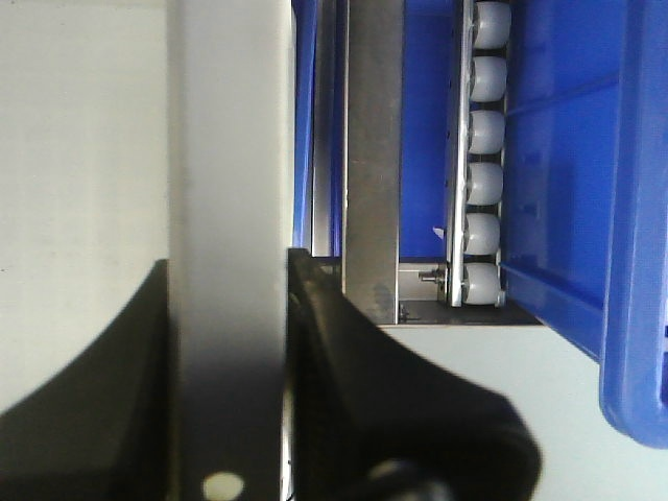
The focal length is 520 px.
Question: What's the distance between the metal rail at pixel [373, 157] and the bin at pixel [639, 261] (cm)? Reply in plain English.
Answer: Straight-line distance, the metal rail at pixel [373, 157] to the bin at pixel [639, 261]: 15.8cm.

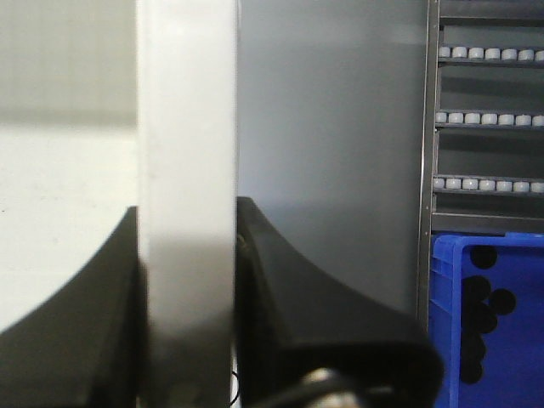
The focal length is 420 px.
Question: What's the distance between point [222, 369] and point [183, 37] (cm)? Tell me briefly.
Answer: Straight-line distance, point [222, 369] to point [183, 37]: 6.7cm.

